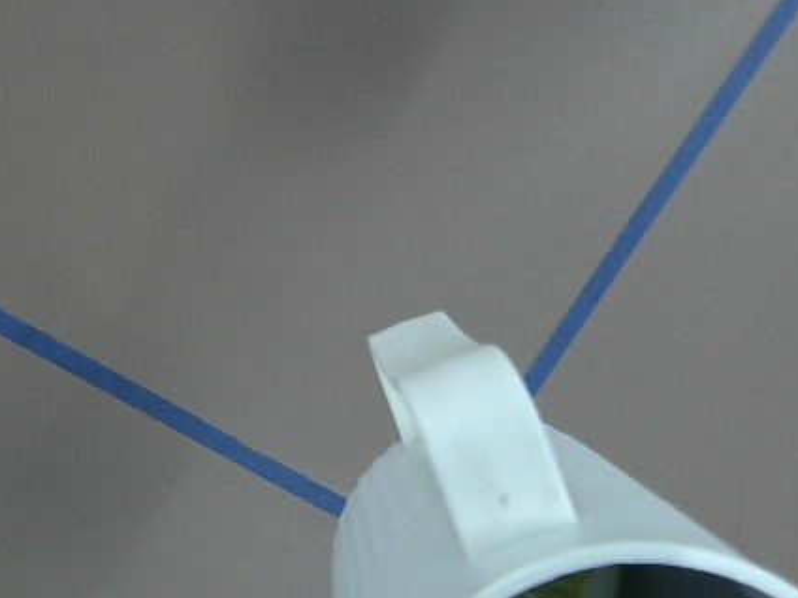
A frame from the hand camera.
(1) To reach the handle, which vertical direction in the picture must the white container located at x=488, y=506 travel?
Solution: Up.
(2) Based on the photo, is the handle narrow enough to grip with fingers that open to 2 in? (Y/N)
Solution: Y.
